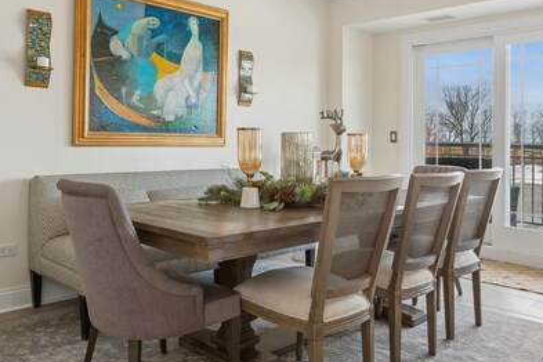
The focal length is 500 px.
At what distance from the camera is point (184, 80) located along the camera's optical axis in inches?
154

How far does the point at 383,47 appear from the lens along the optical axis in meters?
5.48

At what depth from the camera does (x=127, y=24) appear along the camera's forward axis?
11.5ft

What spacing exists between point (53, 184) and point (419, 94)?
12.4ft

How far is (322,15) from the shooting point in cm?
519

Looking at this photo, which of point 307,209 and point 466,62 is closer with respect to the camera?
point 307,209

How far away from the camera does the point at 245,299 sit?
2126 mm

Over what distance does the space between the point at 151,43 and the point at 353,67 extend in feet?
7.90

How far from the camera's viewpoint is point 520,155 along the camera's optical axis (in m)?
4.66

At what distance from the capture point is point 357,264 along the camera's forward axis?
2051 mm

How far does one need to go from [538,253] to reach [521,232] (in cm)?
21

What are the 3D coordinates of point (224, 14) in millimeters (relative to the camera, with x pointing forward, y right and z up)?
(4134, -397, 1401)

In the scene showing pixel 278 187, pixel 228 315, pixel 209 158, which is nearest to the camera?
pixel 228 315

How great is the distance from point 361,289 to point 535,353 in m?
1.23

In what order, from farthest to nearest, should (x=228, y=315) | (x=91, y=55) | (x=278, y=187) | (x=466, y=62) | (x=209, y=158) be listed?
(x=466, y=62), (x=209, y=158), (x=91, y=55), (x=278, y=187), (x=228, y=315)

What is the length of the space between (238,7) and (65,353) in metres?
3.07

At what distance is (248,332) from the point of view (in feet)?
7.87

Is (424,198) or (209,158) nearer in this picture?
(424,198)

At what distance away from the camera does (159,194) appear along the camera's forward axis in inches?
133

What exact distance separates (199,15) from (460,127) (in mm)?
2787

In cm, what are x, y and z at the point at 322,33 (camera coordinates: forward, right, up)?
(521, 53, 154)

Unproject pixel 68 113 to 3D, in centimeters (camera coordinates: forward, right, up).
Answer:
(327, -136, 45)

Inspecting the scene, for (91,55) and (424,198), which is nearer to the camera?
(424,198)
